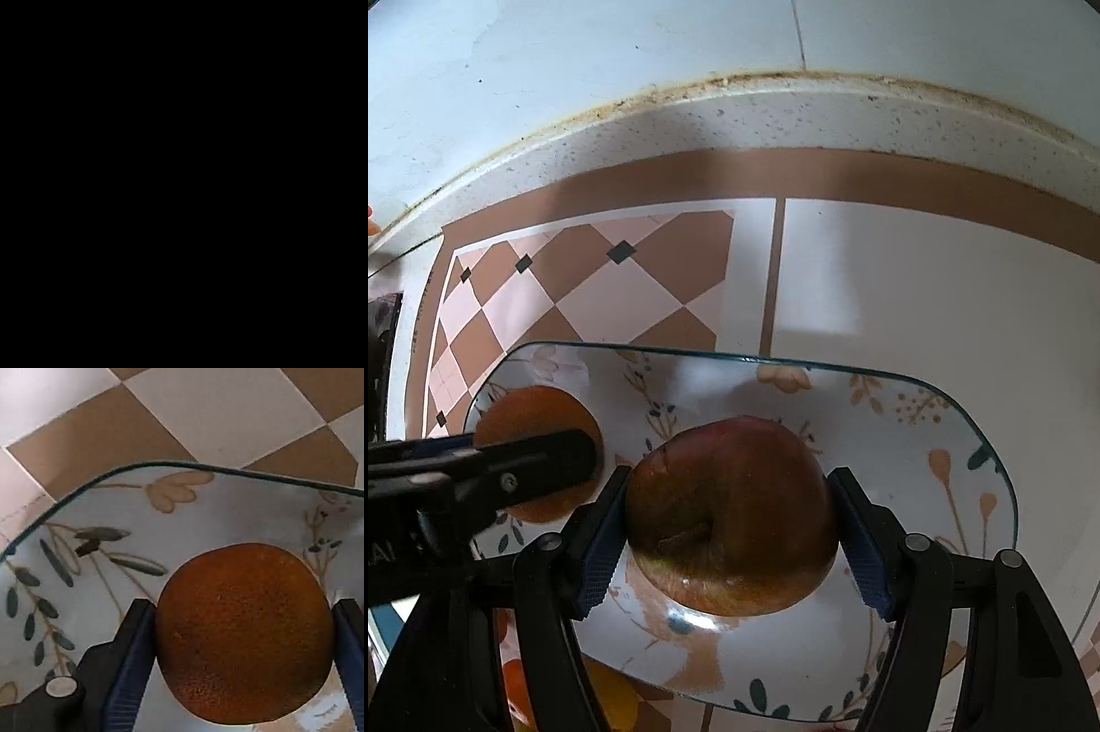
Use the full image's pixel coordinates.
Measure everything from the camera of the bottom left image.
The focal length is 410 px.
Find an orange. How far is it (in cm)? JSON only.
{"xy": [244, 634], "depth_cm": 9.6}
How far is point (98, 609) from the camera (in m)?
0.139
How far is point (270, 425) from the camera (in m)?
0.159
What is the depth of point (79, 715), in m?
0.068
